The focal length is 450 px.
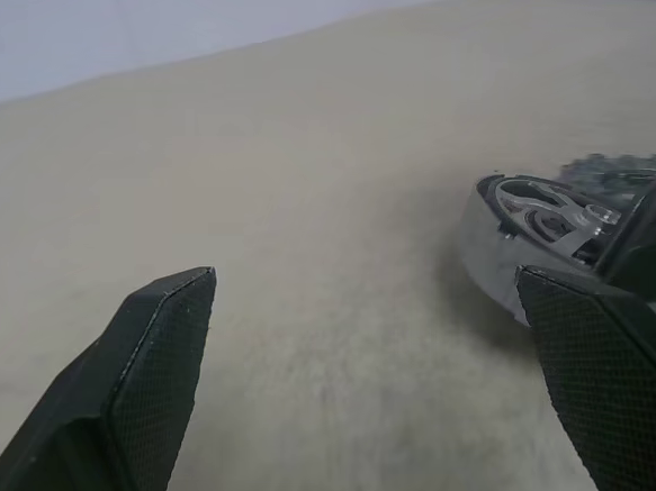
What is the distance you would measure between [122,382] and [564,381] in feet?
0.252

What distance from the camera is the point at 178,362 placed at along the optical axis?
7.8 centimetres

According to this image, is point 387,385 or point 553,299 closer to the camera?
point 553,299

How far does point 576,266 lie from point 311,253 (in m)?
0.120

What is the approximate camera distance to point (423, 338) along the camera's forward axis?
172 mm

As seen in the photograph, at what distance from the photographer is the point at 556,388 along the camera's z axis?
0.087 metres

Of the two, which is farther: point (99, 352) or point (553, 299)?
point (553, 299)

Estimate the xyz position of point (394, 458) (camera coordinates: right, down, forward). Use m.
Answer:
(0.020, 0.065, 0.135)

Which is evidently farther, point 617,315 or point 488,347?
point 488,347

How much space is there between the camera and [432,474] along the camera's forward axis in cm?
13.0

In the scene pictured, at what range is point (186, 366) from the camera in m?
0.082

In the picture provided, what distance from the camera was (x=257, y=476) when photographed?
13.2cm

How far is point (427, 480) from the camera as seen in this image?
0.129m

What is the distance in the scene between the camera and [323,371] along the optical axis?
0.163 meters

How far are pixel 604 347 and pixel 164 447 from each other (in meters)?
0.073

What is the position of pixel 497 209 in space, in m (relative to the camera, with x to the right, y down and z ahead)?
(0.059, -0.013, 0.157)

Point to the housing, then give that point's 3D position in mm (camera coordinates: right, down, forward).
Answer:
[519,224], at (65, -7, 152)

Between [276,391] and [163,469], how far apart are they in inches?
3.48
